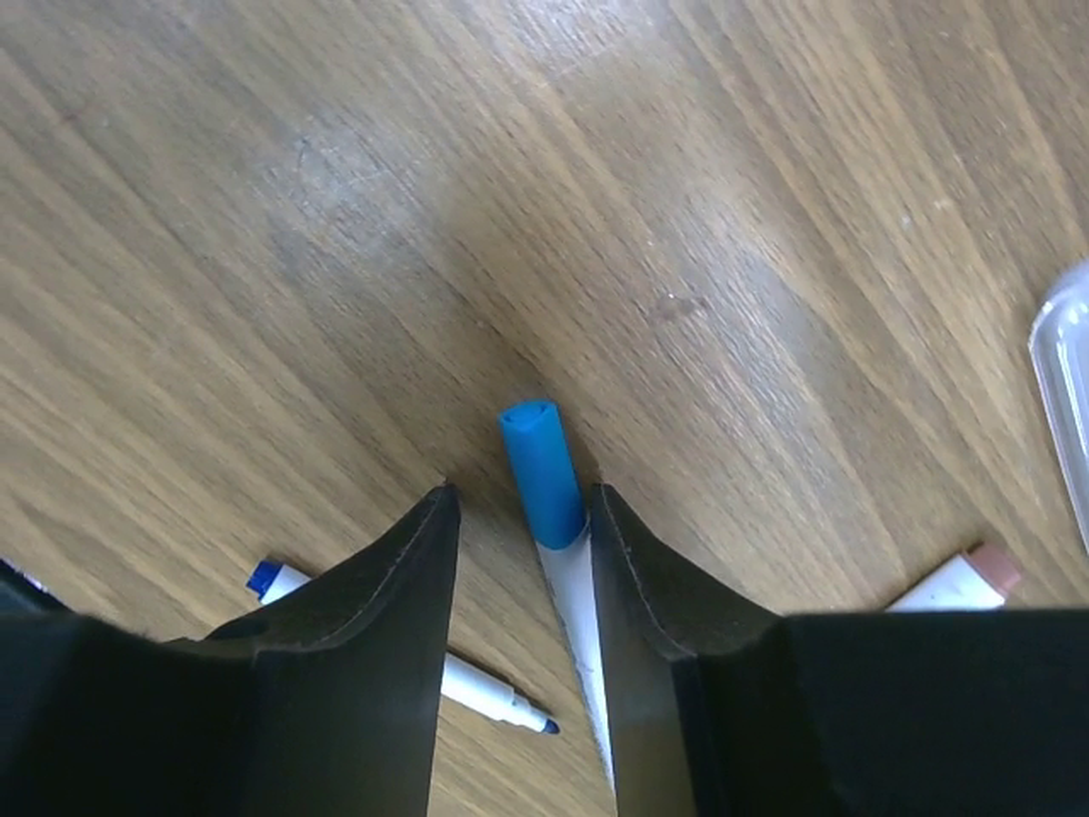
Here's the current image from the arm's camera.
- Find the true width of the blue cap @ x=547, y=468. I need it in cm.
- 1.3 cm
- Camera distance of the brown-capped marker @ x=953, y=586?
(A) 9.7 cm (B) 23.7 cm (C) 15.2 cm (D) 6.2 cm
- (C) 15.2 cm
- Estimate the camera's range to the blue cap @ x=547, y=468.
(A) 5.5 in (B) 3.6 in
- (A) 5.5 in
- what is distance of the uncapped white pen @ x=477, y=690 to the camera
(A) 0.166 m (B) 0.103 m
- (A) 0.166 m
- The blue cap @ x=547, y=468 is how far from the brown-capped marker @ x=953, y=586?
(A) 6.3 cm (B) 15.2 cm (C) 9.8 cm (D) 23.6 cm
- (C) 9.8 cm
